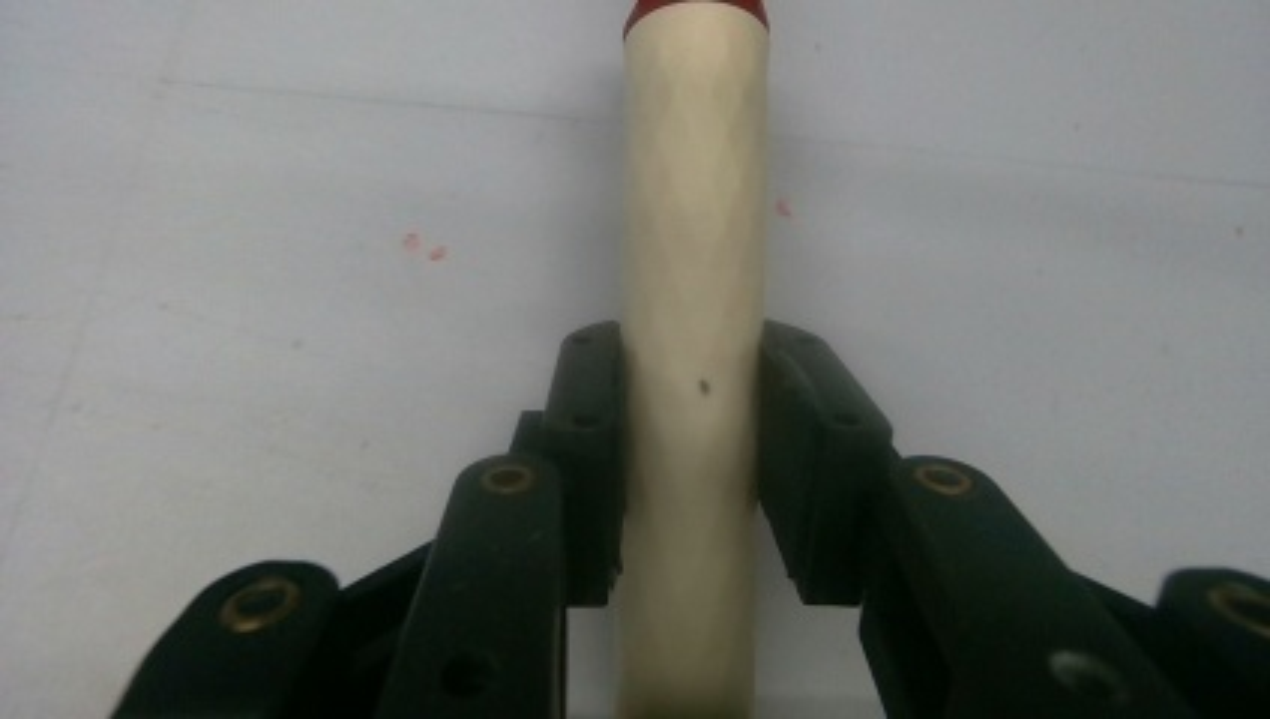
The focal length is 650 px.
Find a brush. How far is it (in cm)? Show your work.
Location: (693, 301)
Opposite edges: (627, 359), (755, 360)
Span in the image = √((755 − 627)² + (360 − 359)²) = 128 px
Real span ≈ 1.8 cm
Depth = focal length × real span ÷ span in the image = 650 × 1.8 ÷ 128 = 9.1 cm
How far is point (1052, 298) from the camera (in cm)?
13.3
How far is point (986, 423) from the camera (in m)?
0.126
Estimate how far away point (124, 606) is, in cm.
11.5
